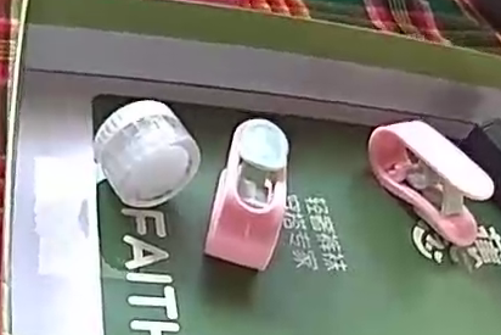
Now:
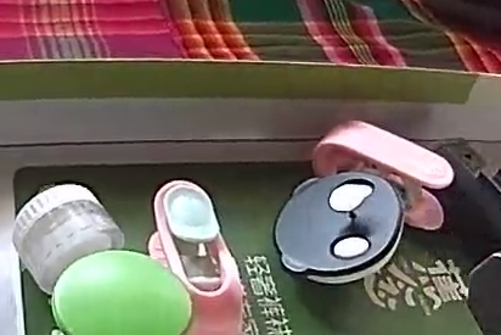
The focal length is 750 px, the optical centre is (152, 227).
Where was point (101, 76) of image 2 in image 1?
[185, 16]
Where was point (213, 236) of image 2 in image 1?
[280, 168]
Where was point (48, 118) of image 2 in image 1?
[129, 51]
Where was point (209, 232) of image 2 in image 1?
[278, 163]
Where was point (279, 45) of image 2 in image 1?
[341, 23]
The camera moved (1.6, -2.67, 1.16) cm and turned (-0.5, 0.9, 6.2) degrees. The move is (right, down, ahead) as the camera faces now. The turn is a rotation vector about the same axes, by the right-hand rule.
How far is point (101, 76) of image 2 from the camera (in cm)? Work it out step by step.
In image 1: (185, 16)
Lens distortion: too large to triangulate
Depth by eye ≈ 24.2 cm
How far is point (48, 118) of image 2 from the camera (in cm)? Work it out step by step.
In image 1: (129, 51)
Lens distortion: small
Without the rotation = (129, 51) rotated by (0.5, -0.9, -6.2) degrees = (98, 48)
Shift in y = 48 − 118 = -70 px
Pixels from centre = 48 − 227 = -179 px
Depth = (focal length × move down − pixels from centre × move ahead) / shift = (750 × (-2.67) − (-179) × 1.16) / (-70) = (-2002.5 − (-207.64)) / (-70) = -1794.86 / (-70) = 25.6 cm
